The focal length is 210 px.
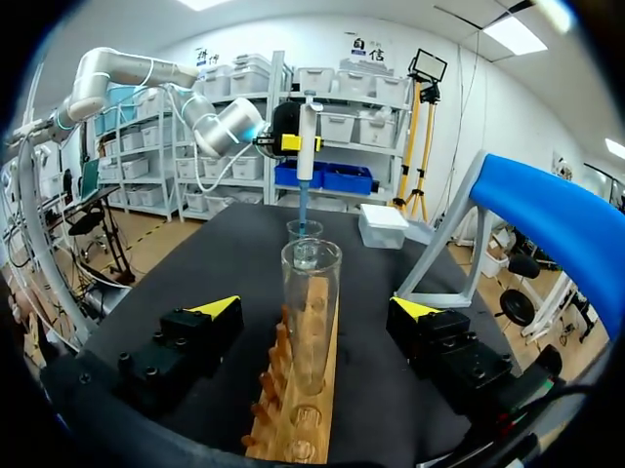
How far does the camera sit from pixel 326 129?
1499 millimetres

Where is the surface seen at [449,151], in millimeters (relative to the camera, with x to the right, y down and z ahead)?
(1559, -899, 1934)

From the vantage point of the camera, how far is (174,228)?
77.87 inches

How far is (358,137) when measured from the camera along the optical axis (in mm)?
1653

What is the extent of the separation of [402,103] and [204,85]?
1.863 m

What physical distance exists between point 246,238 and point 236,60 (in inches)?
73.90

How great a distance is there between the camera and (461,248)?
2.090 meters

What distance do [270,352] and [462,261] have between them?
2341mm

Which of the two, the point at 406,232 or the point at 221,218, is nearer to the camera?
the point at 406,232

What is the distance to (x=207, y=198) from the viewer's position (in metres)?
1.952

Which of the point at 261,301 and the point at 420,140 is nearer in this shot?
the point at 261,301

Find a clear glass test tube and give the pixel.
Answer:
(311, 312)

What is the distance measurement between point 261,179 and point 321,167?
65.7 cm

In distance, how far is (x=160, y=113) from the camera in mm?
1529

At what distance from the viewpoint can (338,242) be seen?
49.7 centimetres

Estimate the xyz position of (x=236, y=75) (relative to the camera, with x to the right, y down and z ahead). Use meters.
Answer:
(-0.730, -1.392, 1.391)

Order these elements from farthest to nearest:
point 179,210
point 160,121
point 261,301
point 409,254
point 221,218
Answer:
point 179,210 → point 160,121 → point 221,218 → point 409,254 → point 261,301

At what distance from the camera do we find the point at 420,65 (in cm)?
102.2
